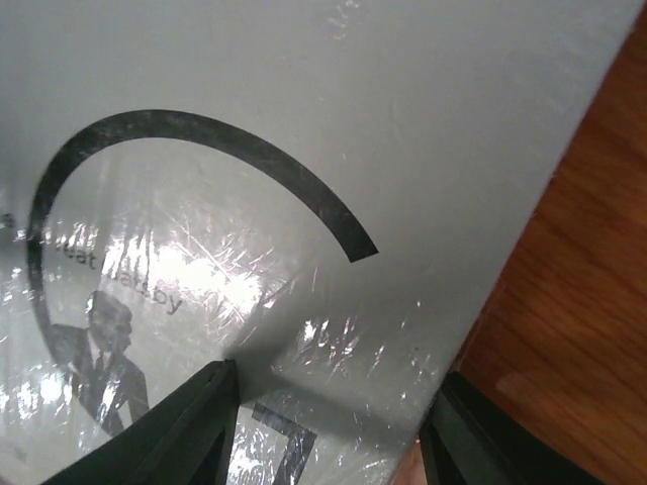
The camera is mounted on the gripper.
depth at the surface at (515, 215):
7 centimetres
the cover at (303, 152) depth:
8 centimetres
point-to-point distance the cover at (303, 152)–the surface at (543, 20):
5 centimetres
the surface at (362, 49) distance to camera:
8 centimetres
